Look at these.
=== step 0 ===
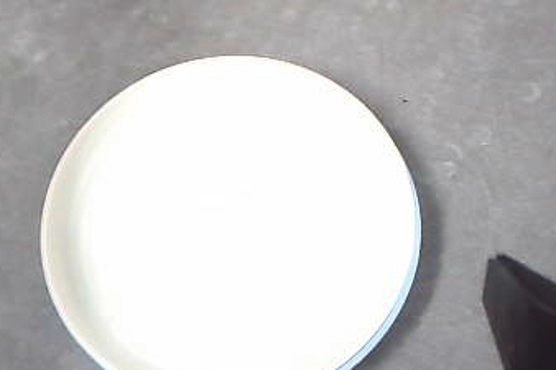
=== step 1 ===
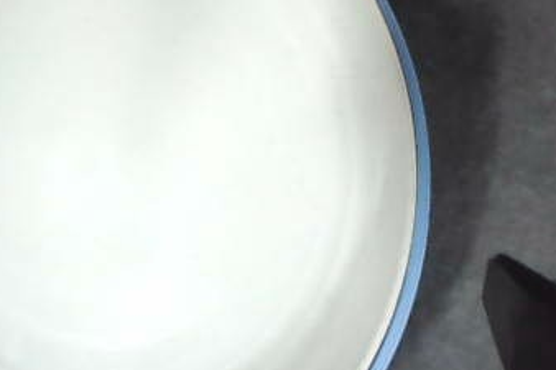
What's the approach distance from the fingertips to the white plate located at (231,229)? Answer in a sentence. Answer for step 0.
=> I'd say 26.6 cm.
